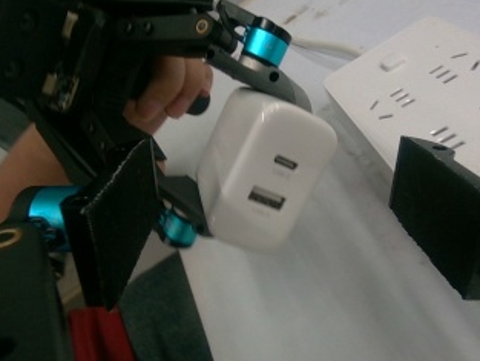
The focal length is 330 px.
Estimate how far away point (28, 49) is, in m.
0.135
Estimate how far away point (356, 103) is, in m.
0.214
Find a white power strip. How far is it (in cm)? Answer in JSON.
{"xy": [436, 88], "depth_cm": 18.7}
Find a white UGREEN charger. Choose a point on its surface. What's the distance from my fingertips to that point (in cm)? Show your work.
Where the fingertips would meet: pixel (274, 195), depth ≈ 11.2 cm
White UGREEN charger: pixel (272, 143), depth ≈ 10.3 cm
Ahead = object depth - fingertip depth = 10.3 - 11.2 = -0.9 cm
Right of the fingertips ≈ -0.1 cm
Down from the fingertips ≈ -1.7 cm
Total distance = √(ahead² + right² + down²) = √((-0.9)² + (-0.1)² + (-1.7)²) = 1.9 cm
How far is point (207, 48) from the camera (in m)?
0.130
